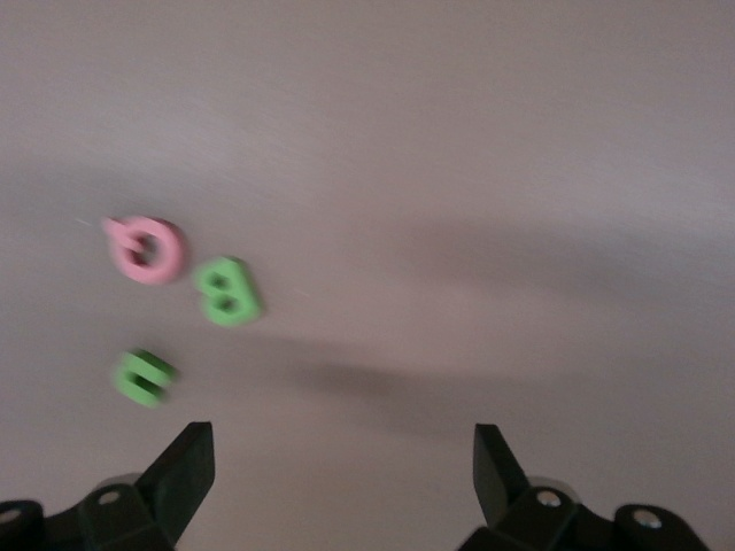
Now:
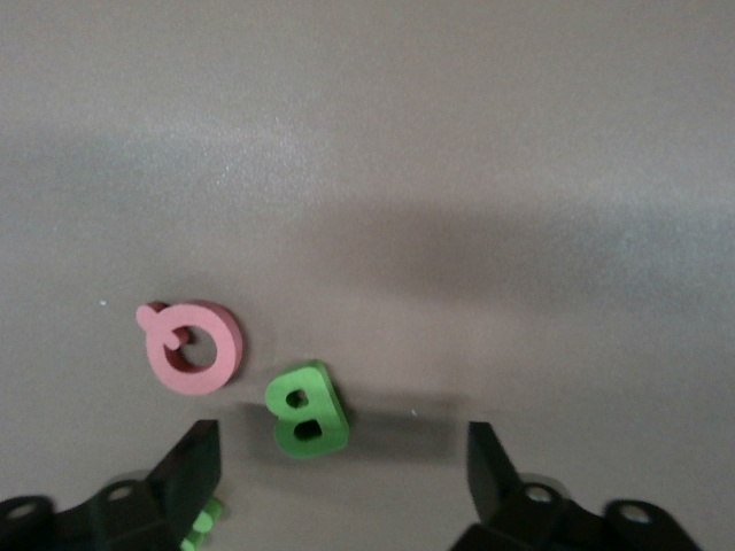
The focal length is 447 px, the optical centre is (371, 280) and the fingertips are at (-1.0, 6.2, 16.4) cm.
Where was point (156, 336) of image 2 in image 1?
[118, 240]
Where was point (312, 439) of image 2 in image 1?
[231, 312]
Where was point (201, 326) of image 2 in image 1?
[151, 233]
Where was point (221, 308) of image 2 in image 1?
[169, 223]
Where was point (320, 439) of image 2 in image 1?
[237, 313]
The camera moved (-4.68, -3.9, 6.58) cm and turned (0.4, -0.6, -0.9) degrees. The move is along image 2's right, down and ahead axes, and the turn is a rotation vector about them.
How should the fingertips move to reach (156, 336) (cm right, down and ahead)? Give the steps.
Match in image 1: (118, 240)
Lens distortion: small
Without the rotation = (118, 240) rotated by (-0.4, 0.6, 0.9) degrees = (125, 239)
Shift in y = 239 - 336 = -97 px
Pixels from centre = 239 - 280 = -41 px
Depth = (focal length × move down - pixels from centre × move ahead) / shift = (447 × (-3.9) - (-41) × 6.58) / (-97) = (-1743.3 - (-269.78)) / (-97) = -1473.52 / (-97) = 15.2 cm
Right of the camera = (x - centre x) × depth / focal length = (156 - 371) × 15.2 / 447 = -7.3 cm
Down from the camera = (y - centre y) × depth / focal length = (336 - 280) × 15.2 / 447 = 1.9 cm
From the fingertips = (right, down, depth) - fingertips = (-7.3, 1.9, 15.2) - (-1.0, 6.2, 16.4) = (-6.3, -4.3, -1.2) cm
Between the fingers? no
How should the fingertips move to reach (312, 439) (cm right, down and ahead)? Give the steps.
Match in image 1: (231, 312)
Lens distortion: small
Without the rotation = (231, 312) rotated by (-0.4, 0.6, 0.9) degrees = (236, 313)
Shift in y = 313 - 439 = -126 px
Pixels from centre = 313 - 280 = 33 px
Depth = (focal length × move down - pixels from centre × move ahead) / shift = (447 × (-3.9) - 33 × 6.58) / (-126) = (-1743.3 - 217.14) / (-126) = -1960.44 / (-126) = 15.6 cm
Right of the camera = (x - centre x) × depth / focal length = (312 - 371) × 15.6 / 447 = -2.1 cm
Down from the camera = (y - centre y) × depth / focal length = (439 - 280) × 15.6 / 447 = 5.5 cm
From the fingertips = (right, down, depth) - fingertips = (-2.1, 5.5, 15.6) - (-1.0, 6.2, 16.4) = (-1.1, -0.7, -0.8) cm
Between the fingers? yes
